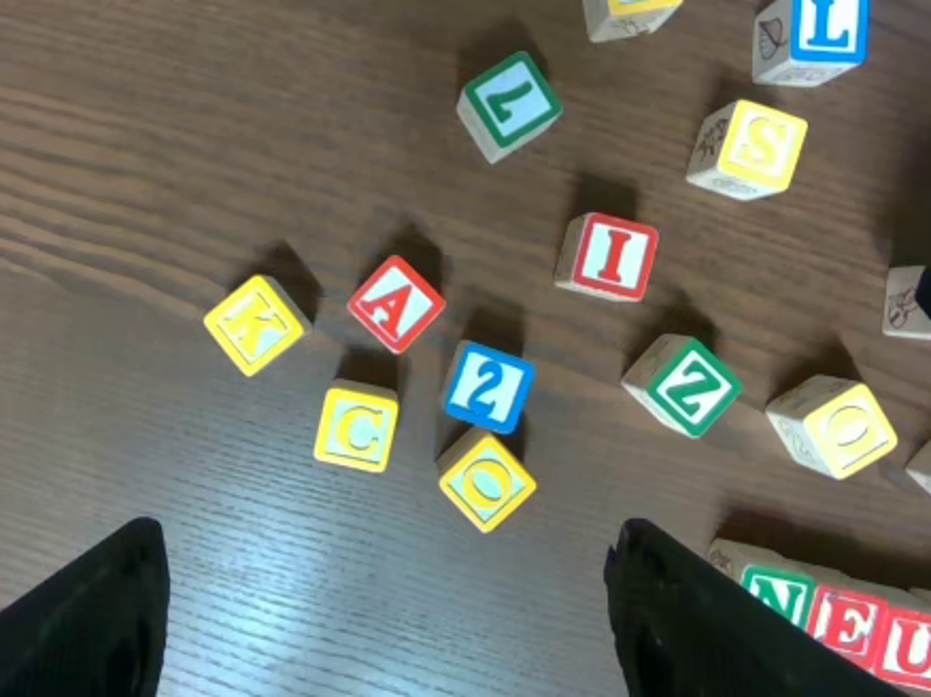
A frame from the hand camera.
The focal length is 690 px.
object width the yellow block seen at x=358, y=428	1.1 in
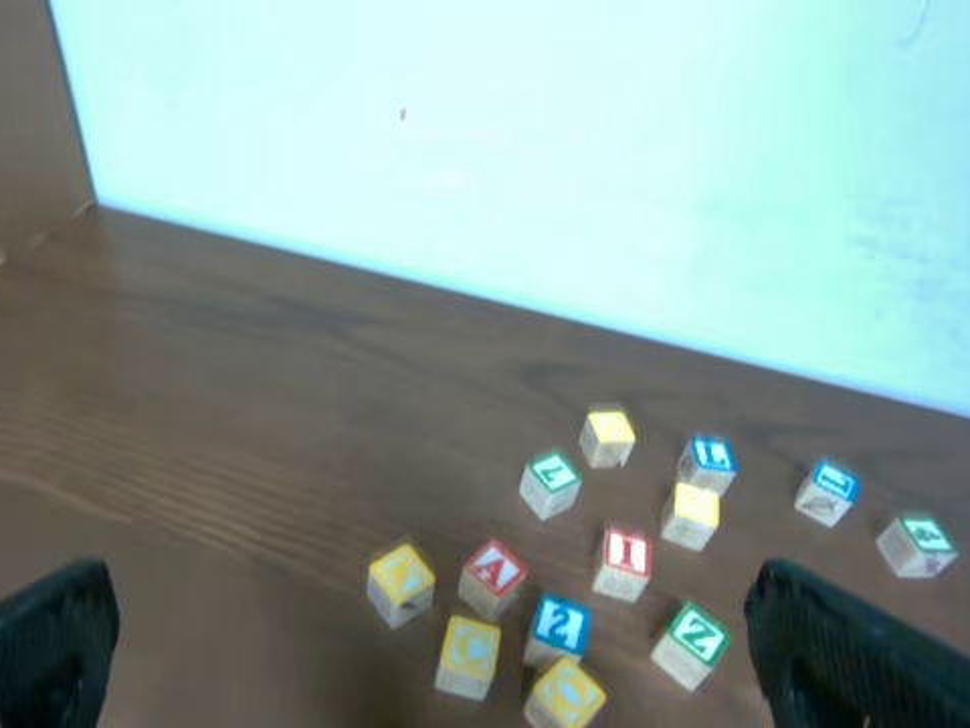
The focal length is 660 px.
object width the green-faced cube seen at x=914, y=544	1.7 in
